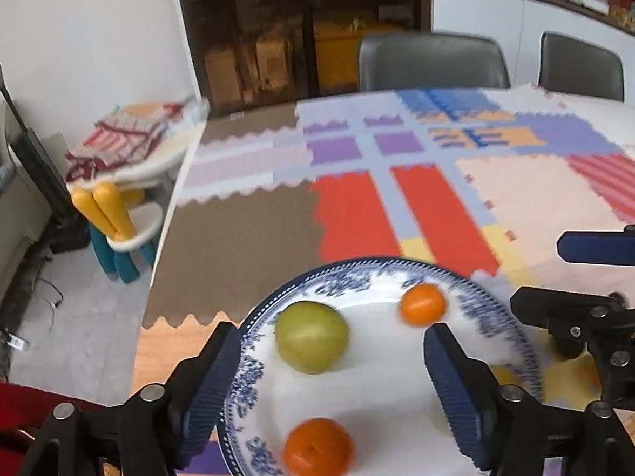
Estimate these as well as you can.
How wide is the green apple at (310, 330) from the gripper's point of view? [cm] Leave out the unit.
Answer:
4.6
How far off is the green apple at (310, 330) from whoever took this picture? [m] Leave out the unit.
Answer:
0.193
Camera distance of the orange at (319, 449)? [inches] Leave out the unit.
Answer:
5.9
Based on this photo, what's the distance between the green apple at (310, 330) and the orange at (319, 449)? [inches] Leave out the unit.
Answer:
2.8
